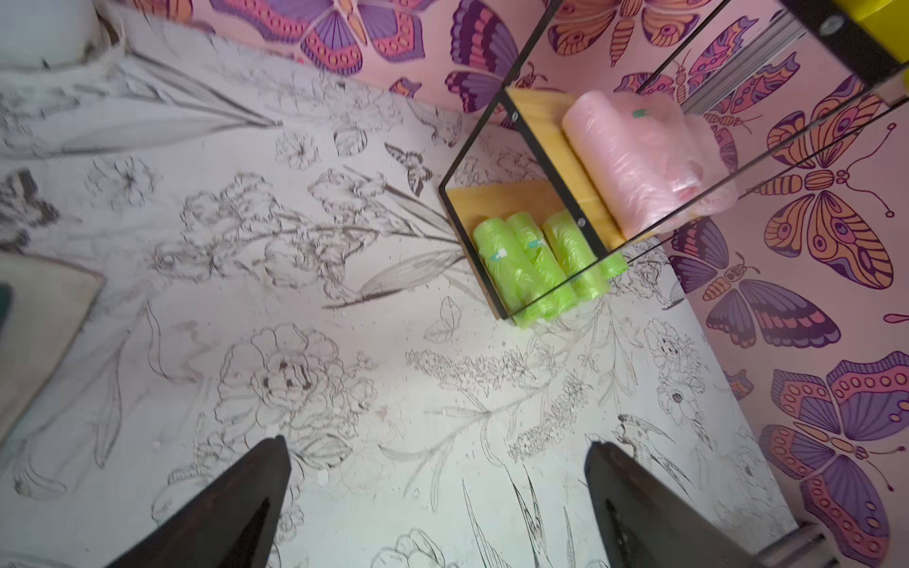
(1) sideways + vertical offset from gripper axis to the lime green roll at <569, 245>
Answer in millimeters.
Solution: right: 196 / down: 87
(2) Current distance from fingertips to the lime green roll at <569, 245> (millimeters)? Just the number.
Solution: 443
